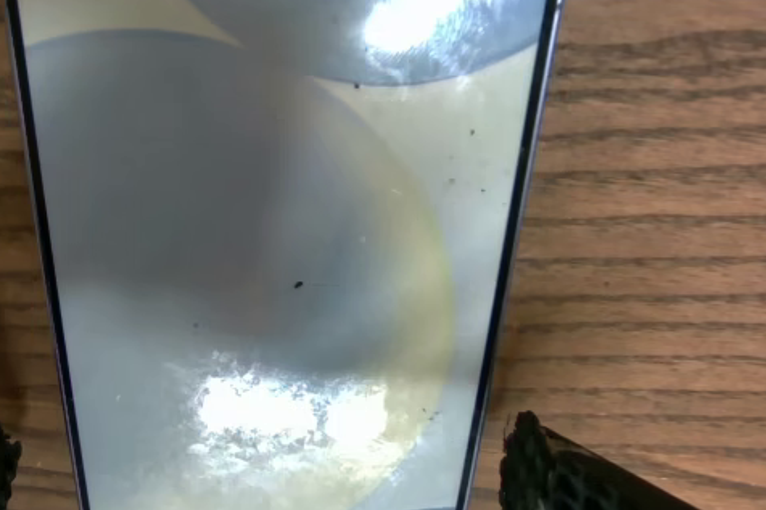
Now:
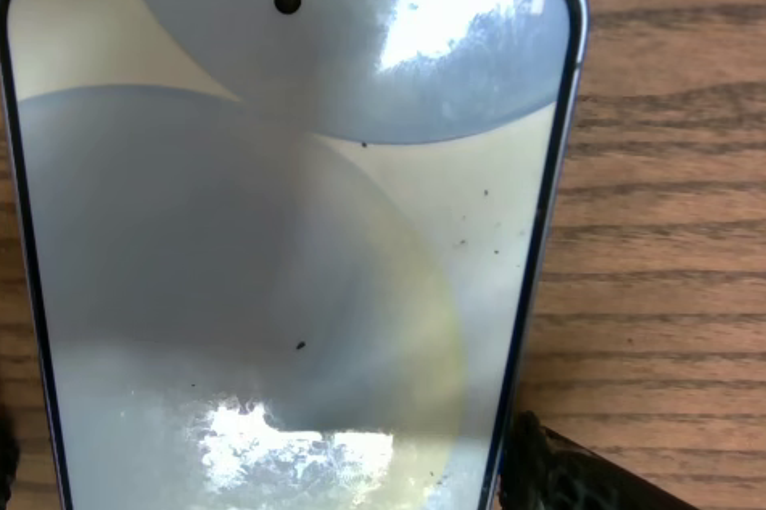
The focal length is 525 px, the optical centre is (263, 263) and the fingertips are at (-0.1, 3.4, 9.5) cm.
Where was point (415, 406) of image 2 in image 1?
[409, 345]
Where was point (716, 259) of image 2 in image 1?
[688, 204]
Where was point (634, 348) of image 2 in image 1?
[611, 291]
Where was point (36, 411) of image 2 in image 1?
[41, 357]
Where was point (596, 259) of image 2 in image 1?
[574, 204]
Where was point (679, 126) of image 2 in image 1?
[652, 73]
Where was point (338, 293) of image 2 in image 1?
[333, 232]
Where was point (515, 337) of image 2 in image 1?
[501, 277]
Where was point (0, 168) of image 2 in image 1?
[4, 115]
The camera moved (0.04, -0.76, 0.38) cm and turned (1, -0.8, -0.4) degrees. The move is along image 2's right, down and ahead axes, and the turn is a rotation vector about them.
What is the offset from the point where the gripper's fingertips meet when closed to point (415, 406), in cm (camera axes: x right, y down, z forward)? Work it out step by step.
In image 1: (409, 345)
Lens distortion: small
Corrected for the turn = (409, 345) rotated by (-1, 0.8, 0.4) degrees = (417, 356)
Disparity in y = 356 - 406 = -50 px
Pixels from centre = 356 - 263 = 93 px
Depth = (focal length × move down - pixels from centre × move ahead) / disparity = (525 × (-0.76) - 93 × 0.38) / (-50) = (-399 - 35.34) / (-50) = -434.34 / (-50) = 8.7 cm
Right of the camera = (x - centre x) × depth / focal length = (415 - 263) × 8.7 / 525 = 2.5 cm
Down from the camera = (y - centre y) × depth / focal length = (406 - 263) × 8.7 / 525 = 2.4 cm
From the fingertips = (right, down, depth) - fingertips = (2.5, 2.4, 8.7) - (-0.1, 3.4, 9.5) = (2.6, -1.0, -0.8) cm
If I closed now, would that point be between the fingertips? maybe
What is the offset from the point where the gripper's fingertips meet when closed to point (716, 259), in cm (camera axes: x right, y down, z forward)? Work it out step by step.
In image 1: (688, 204)
Lens distortion: small
Corrected for the turn = (688, 204) rotated by (-1, 0.8, 0.4) degrees = (700, 216)
Disparity in y = 216 - 259 = -43 px
Pixels from centre = 216 - 263 = -47 px
Depth = (focal length × move down - pixels from centre × move ahead) / disparity = (525 × (-0.76) - (-47) × 0.38) / (-43) = (-399 - (-17.86)) / (-43) = -381.14 / (-43) = 8.9 cm
Right of the camera ≈ 7.8 cm
Down from the camera ≈ -0.1 cm
From the fingertips = (right, down, depth) - fingertips = (7.8, -0.1, 8.9) - (-0.1, 3.4, 9.5) = (7.9, -3.5, -0.6) cm
If I closed now, would that point be between the fingertips? no
